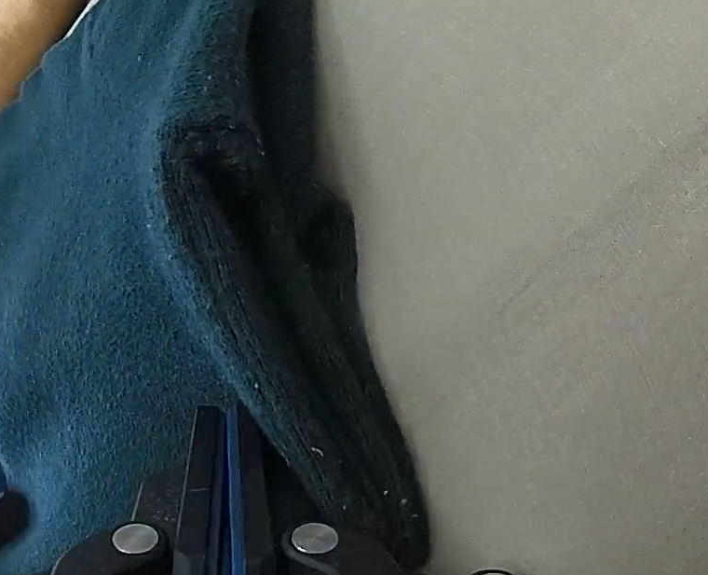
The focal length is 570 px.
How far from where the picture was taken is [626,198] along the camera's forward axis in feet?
0.26

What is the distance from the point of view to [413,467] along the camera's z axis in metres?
0.10

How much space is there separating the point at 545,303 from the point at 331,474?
1.74 inches

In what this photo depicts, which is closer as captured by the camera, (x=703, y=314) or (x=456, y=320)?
(x=703, y=314)

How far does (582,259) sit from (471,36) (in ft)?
0.18

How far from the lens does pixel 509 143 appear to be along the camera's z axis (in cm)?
9.7

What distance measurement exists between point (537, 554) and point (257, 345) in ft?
0.20

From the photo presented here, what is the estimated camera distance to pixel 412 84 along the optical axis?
118 millimetres

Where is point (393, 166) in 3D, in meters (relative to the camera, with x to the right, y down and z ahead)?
(0.009, -0.025, 0.117)

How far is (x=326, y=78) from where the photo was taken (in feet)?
0.47

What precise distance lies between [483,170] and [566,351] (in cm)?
3.7

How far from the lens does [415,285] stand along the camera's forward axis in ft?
0.34

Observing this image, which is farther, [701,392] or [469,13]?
[469,13]

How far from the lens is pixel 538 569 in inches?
2.92

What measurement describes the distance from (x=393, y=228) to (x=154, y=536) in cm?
7.1

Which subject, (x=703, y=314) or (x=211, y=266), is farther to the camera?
(x=211, y=266)

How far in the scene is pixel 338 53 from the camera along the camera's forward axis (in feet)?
0.46

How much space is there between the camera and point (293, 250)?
0.11 m

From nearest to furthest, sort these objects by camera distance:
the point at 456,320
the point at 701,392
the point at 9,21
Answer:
the point at 701,392 → the point at 456,320 → the point at 9,21

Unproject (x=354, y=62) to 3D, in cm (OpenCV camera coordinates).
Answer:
(0.2, -5.6, 13.5)

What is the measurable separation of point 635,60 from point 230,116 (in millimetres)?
82

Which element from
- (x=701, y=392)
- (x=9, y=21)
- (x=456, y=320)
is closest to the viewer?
(x=701, y=392)

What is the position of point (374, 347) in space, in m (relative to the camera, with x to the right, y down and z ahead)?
(0.004, 0.011, 0.108)
